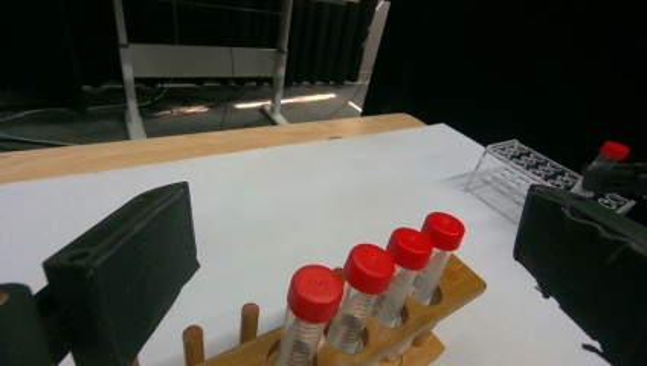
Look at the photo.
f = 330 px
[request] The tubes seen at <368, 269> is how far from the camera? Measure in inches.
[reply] 5.4
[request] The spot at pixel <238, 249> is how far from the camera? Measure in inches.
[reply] 12.0
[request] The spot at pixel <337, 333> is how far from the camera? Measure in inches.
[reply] 6.1
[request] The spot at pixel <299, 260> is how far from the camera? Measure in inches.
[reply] 12.2
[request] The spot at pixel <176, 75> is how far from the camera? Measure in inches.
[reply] 62.8
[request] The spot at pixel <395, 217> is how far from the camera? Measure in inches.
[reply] 15.4
